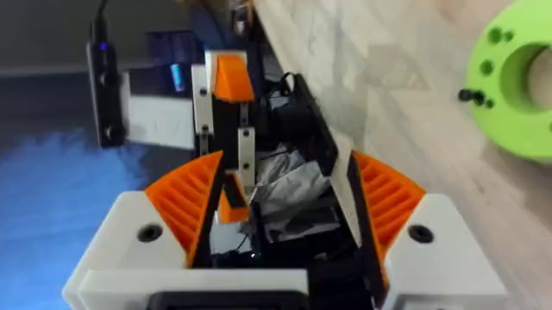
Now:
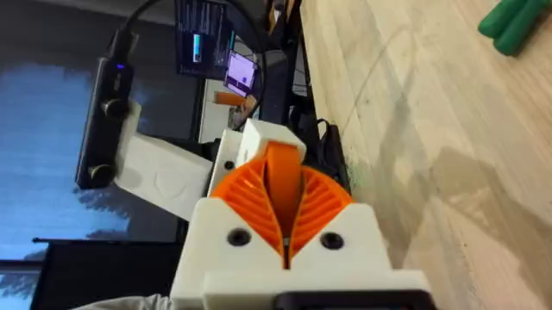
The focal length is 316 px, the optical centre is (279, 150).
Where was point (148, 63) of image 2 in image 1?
hidden
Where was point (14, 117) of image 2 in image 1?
[27, 183]
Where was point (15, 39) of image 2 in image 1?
[16, 112]
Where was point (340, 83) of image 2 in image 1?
[296, 41]
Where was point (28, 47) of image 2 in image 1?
[28, 117]
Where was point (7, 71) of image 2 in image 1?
[13, 143]
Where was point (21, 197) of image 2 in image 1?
[46, 256]
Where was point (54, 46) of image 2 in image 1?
[52, 110]
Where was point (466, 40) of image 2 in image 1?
out of view
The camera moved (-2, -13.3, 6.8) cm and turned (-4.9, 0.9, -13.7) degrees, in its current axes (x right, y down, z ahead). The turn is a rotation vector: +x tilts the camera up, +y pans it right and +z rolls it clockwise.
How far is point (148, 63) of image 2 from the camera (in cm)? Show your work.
In image 1: hidden, so can't triangulate
Depth by eye ≈ 187.4 cm
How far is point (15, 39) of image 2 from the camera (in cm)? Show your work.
In image 1: (16, 112)
Lens distortion: small
Without the rotation = (16, 112) rotated by (4.9, -0.9, 13.7) degrees = (22, 19)
Disparity in y = 19 - 39 = -20 px
Pixels from centre = 19 - 150 = -131 px
Depth = (focal length · move down - pixels from centre · move ahead) / disparity = (316 · (-13.3) - (-131) · 6.8) / (-20) = (-4202.8 - (-890.8)) / (-20) = -3312 / (-20) = 165.6 cm
